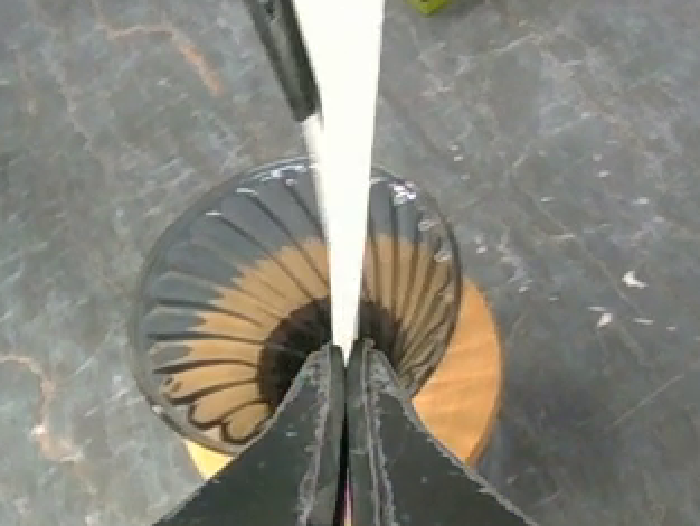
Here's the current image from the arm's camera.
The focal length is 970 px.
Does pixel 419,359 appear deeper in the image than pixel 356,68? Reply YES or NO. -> YES
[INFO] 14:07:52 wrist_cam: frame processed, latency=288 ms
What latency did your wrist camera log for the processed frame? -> 288 ms
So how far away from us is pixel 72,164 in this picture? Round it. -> 23 inches
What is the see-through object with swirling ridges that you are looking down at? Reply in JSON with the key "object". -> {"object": "clear ridged glass vessel"}
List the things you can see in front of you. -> Clear ridged glass, round wooden piece, white strip, dark rod, gripper fingers, green object, grey surface
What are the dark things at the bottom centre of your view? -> They are the two fingers of your gripper, held close together.
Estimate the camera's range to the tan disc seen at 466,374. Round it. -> 13 inches
